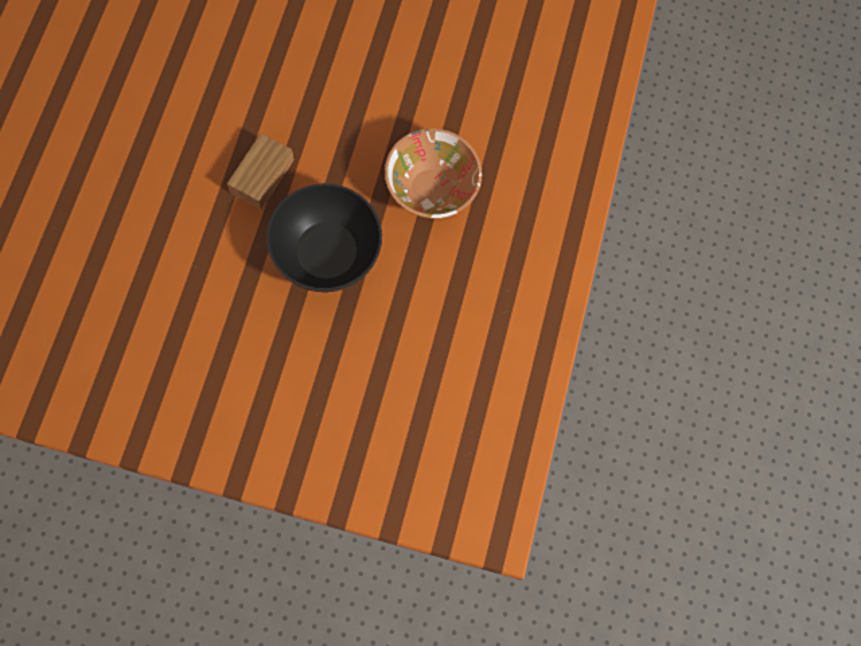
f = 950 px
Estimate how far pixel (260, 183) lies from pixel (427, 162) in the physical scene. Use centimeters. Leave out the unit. 19
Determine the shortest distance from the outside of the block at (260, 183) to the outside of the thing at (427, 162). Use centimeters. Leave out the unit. 11
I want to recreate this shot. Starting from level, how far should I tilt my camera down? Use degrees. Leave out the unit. 73
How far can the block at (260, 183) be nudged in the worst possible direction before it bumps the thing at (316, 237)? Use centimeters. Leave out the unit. 3
